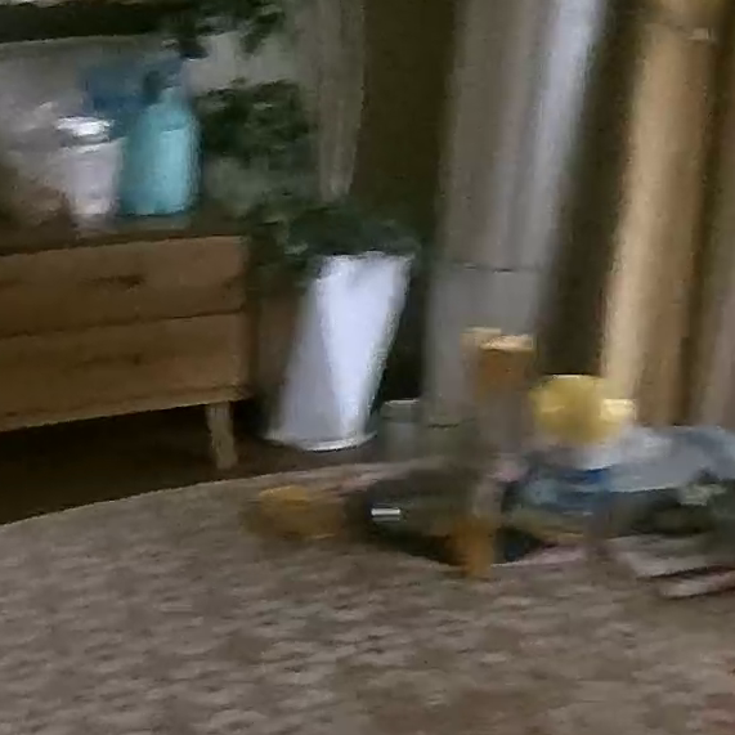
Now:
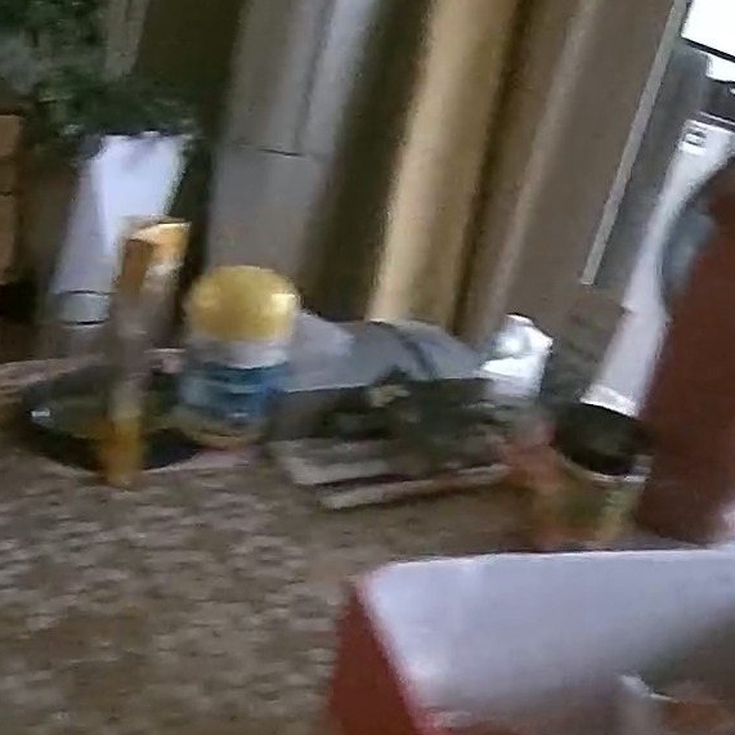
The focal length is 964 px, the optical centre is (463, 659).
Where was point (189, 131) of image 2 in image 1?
[411, 250]
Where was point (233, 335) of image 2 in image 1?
[576, 438]
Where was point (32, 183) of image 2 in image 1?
[261, 302]
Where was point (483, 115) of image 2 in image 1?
[687, 225]
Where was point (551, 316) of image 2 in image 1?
out of view
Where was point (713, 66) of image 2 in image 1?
out of view
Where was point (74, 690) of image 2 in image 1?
out of view
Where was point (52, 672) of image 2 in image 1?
out of view
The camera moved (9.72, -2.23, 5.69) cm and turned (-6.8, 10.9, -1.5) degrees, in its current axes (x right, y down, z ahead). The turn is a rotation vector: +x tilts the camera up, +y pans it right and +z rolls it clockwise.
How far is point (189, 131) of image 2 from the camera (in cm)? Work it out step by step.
In image 1: (411, 250)
Lens distortion: too large to triangulate
Depth: about 147.7 cm
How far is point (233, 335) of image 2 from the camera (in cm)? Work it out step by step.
In image 1: (576, 438)
Lens distortion: too large to triangulate
Depth: about 52.5 cm
